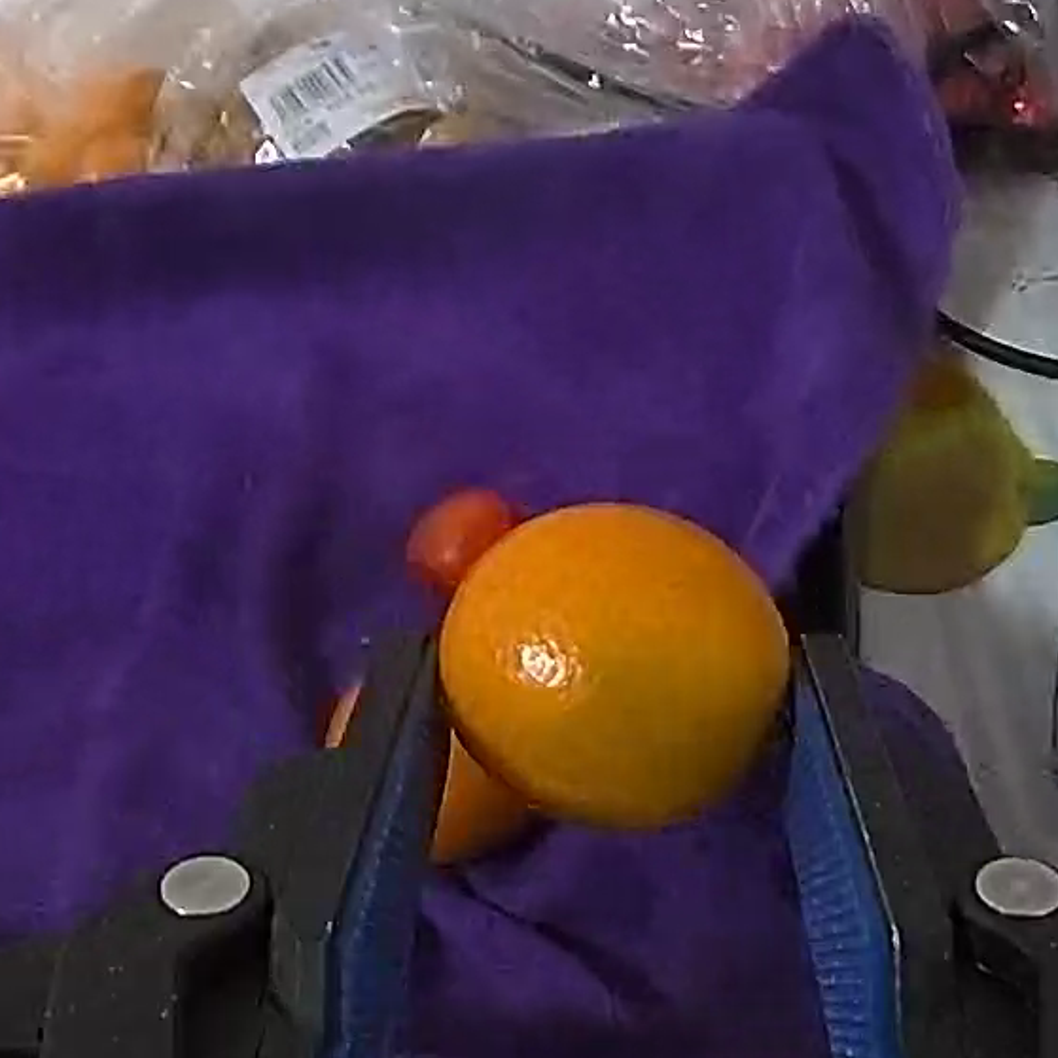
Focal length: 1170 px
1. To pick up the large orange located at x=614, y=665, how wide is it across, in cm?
About 3.3 centimetres
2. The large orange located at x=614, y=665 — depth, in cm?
About 10.2 centimetres
